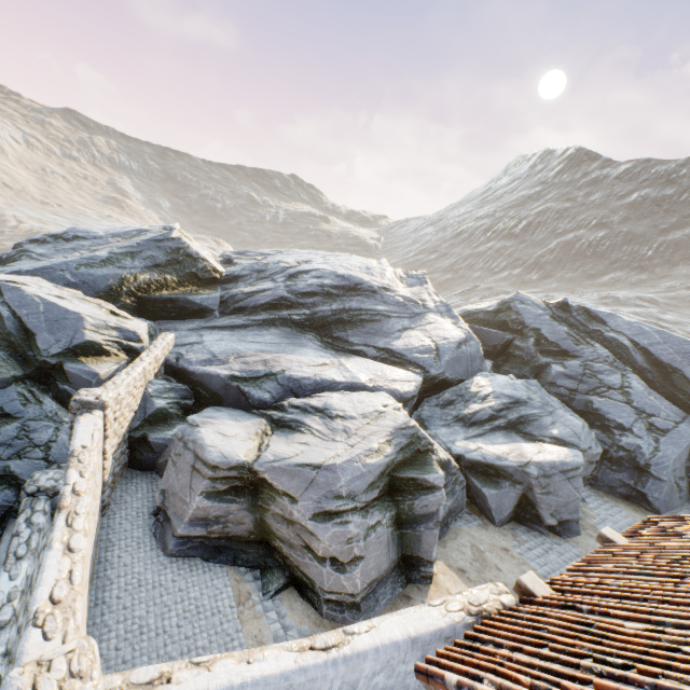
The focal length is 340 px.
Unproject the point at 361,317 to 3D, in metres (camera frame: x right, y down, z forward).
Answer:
(0.84, -1.38, 17.36)

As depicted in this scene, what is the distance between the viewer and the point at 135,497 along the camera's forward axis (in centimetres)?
942

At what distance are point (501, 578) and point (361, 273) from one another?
15.3m

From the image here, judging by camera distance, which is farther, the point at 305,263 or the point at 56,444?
the point at 305,263

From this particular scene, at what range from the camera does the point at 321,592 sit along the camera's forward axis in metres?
7.34

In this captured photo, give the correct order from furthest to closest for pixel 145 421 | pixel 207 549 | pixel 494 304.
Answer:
pixel 494 304 → pixel 145 421 → pixel 207 549

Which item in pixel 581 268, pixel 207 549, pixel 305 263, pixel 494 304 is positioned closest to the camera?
pixel 207 549

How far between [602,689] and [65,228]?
103m

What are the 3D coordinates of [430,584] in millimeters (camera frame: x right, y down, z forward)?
(2174, 6084, 8750)

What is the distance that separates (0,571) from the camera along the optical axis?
615 cm

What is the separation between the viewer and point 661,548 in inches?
242

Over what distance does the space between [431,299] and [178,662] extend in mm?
18461

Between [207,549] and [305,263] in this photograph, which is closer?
[207,549]

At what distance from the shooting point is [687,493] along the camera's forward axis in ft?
51.2

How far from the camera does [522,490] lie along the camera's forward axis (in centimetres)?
1148

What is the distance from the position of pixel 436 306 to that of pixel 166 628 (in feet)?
55.8

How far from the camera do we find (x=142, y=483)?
9953 millimetres

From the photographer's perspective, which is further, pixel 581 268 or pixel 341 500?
pixel 581 268

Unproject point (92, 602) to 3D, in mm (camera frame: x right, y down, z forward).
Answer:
(-4984, 5069, 6801)

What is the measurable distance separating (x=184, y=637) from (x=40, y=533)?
3.61 m

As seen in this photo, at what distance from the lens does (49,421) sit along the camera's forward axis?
9211 millimetres

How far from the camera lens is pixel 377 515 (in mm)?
7930

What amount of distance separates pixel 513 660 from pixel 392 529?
4.53m
